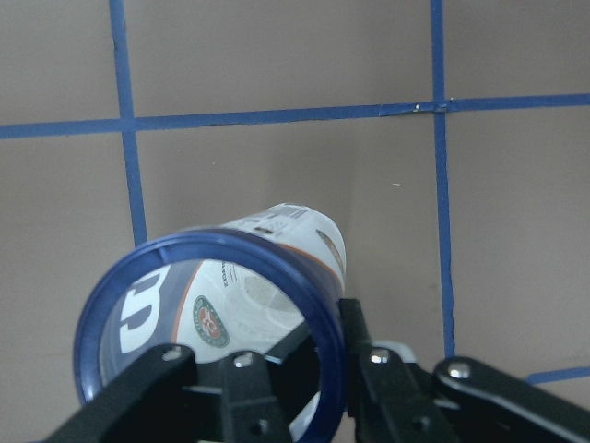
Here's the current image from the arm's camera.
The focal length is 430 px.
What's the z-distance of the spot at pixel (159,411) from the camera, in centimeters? 10 centimeters.
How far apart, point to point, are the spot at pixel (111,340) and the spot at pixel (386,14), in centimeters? 31 centimeters.
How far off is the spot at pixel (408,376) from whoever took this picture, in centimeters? 10 centimeters.
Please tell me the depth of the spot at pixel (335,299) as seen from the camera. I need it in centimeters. 15 centimeters.
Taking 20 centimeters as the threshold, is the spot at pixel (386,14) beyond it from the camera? Yep.
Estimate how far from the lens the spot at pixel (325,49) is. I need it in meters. 0.33 meters.
